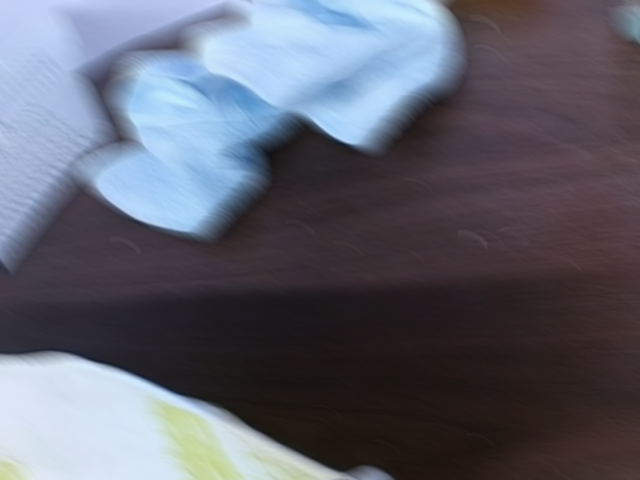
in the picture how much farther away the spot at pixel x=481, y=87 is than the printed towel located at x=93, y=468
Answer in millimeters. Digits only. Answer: 57
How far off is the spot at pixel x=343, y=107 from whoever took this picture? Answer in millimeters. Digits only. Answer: 280
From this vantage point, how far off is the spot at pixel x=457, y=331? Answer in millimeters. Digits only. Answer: 216
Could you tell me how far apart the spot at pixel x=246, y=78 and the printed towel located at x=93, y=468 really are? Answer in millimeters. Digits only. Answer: 242
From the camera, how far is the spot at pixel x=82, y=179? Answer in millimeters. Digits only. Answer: 417
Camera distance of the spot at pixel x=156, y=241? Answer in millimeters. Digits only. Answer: 329
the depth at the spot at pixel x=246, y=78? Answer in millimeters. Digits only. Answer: 229
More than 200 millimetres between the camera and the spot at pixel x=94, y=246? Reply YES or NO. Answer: YES
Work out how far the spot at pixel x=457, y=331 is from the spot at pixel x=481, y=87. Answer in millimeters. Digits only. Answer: 168
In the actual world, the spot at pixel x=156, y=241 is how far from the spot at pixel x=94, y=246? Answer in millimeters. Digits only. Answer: 80
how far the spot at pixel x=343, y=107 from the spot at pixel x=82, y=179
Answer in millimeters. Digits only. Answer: 295
